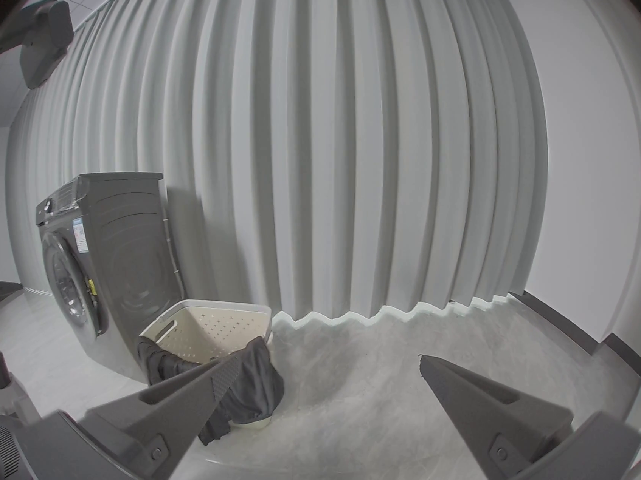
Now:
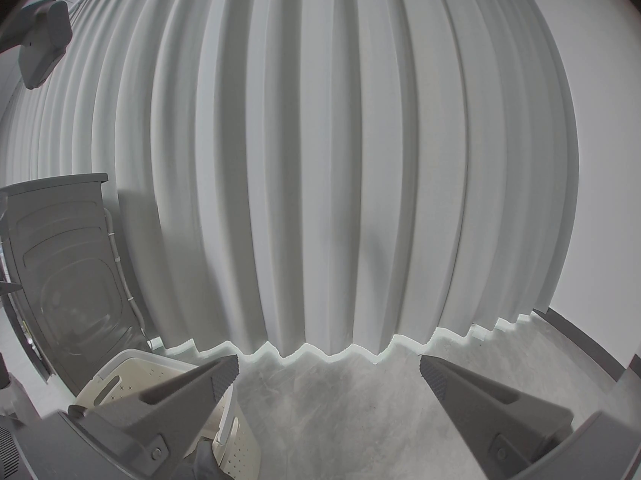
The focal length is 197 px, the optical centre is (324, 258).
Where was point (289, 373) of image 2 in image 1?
[299, 332]
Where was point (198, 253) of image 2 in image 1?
[232, 237]
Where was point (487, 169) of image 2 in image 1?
[453, 174]
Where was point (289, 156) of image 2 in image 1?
[303, 168]
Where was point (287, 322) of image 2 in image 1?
[299, 290]
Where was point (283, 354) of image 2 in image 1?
[295, 318]
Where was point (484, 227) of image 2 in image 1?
[452, 219]
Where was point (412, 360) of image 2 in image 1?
[398, 325]
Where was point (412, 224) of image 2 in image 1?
[393, 217]
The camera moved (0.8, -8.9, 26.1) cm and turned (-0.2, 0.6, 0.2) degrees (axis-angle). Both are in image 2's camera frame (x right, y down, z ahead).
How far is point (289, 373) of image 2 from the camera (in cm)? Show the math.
Match in image 1: (299, 332)
Lens distortion: too large to triangulate
Depth ≈ 74.0 cm
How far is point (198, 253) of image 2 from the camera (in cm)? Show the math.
Match in image 1: (232, 237)
Lens distortion: too large to triangulate
Depth ≈ 70.1 cm
